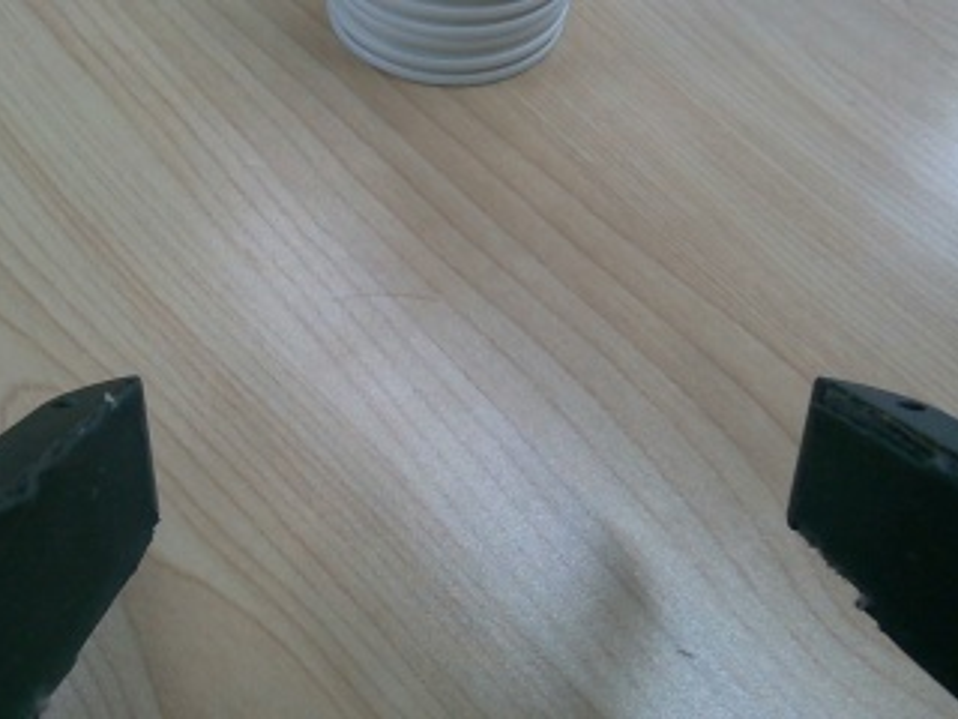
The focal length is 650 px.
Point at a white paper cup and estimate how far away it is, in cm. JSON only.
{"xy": [432, 40], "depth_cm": 17.3}
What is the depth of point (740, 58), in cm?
19.5
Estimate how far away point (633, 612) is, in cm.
12.2
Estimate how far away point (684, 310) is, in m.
0.153
